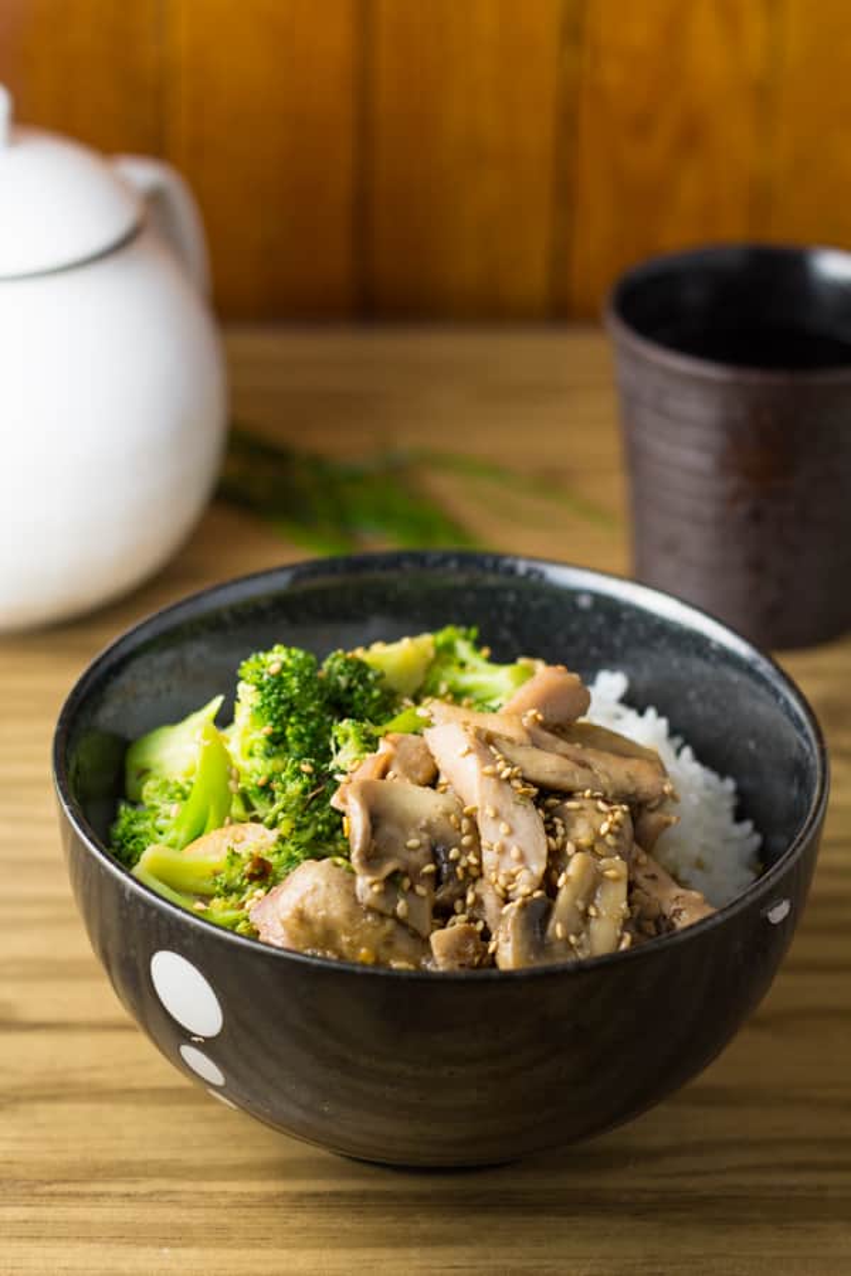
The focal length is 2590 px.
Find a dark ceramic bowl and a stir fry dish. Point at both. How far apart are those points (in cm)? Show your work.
Dark ceramic bowl: pixel (441, 1024), depth ~ 46.6 cm
Stir fry dish: pixel (409, 813), depth ~ 50.7 cm
Offset across the image ~ 3.6 cm
Depth offset = 50.7 - 46.6 = 4.1 cm
Straight-line distance = sqrt(offset across the image**2 + depth offset**2) = sqrt(3.6**2 + 4.1**2) = 5.5 cm
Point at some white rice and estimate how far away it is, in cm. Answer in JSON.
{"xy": [698, 806], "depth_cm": 57.7}
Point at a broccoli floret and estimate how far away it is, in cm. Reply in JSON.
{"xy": [178, 804], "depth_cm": 55.4}
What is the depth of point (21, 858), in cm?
62.1
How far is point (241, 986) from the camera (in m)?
0.474
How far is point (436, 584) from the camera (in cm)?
60.9
